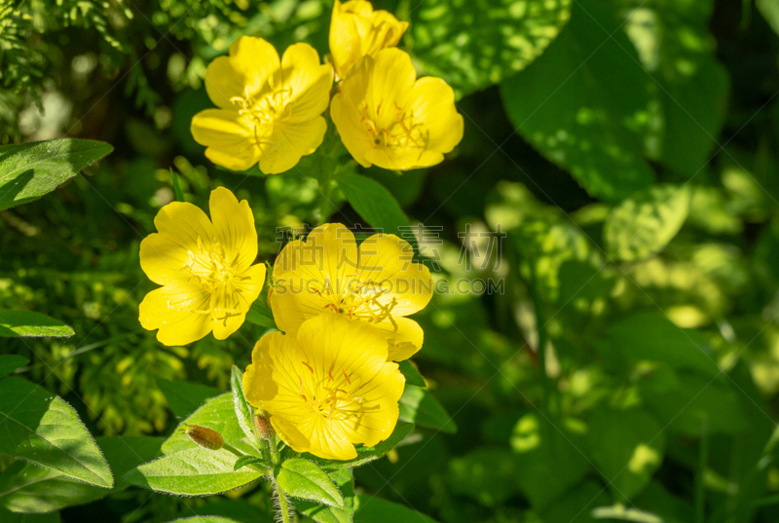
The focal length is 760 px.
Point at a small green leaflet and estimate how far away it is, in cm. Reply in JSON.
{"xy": [192, 473], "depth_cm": 22.6}
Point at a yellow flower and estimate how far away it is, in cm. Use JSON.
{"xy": [325, 387], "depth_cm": 23.8}
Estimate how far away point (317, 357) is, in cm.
23.1
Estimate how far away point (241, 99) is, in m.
0.269
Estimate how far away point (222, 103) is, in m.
0.279
